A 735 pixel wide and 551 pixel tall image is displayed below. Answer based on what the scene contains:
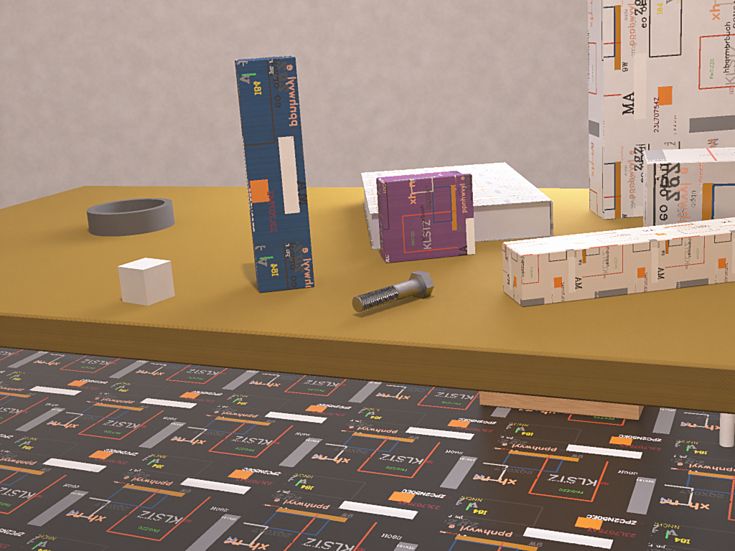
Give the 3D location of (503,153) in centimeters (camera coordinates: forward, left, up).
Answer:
(433.6, -60.7, 54.3)

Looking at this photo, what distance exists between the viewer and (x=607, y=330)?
63.0cm

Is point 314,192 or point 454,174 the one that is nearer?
point 454,174

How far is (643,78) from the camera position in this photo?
91.9cm

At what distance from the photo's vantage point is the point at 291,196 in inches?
29.90

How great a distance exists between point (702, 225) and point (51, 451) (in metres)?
1.764

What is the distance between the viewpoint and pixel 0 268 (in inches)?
36.26

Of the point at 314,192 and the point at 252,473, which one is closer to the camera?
the point at 314,192

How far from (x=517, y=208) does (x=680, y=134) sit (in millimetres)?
184

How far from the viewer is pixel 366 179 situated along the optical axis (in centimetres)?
107.7

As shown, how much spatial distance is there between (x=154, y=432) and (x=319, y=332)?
164.5 cm

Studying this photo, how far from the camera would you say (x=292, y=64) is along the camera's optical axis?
0.735 metres

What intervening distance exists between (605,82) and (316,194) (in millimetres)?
412

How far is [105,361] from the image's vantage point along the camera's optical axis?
107.40 inches

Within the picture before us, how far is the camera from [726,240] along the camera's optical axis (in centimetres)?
70.7

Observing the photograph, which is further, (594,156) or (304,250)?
(594,156)

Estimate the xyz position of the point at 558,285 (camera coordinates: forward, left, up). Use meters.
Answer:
(0.692, -0.136, -0.007)
